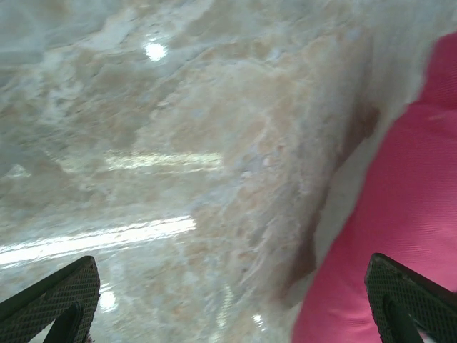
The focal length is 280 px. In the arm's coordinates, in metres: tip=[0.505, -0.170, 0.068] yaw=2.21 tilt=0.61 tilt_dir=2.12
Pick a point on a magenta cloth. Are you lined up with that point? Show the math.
Magenta cloth: pixel (403, 217)
Spot straight below the gripper: (162, 192)
Offset right in the picture: about 0.114 m
Offset up in the picture: about -0.025 m
Picture right, in the arm's axes = (cos(yaw), sin(yaw)) = (cos(2.21), sin(2.21)) = (-0.597, 0.803)
Picture up, in the arm's axes = (-sin(yaw), cos(yaw)) = (-0.803, -0.597)
Move = offset right * picture right + offset up * picture up = 0.114 * (-0.597, 0.803) + (-0.025) * (-0.803, -0.597) = (-0.048, 0.106) m
Target = tip + move = (0.505, -0.170) + (-0.048, 0.106) = (0.457, -0.064) m
Length of the move = sqrt((-0.048)^2 + 0.106^2) = 0.116 m
Lined up (within 0.02 m)? 0.116 >= 0.02, so no
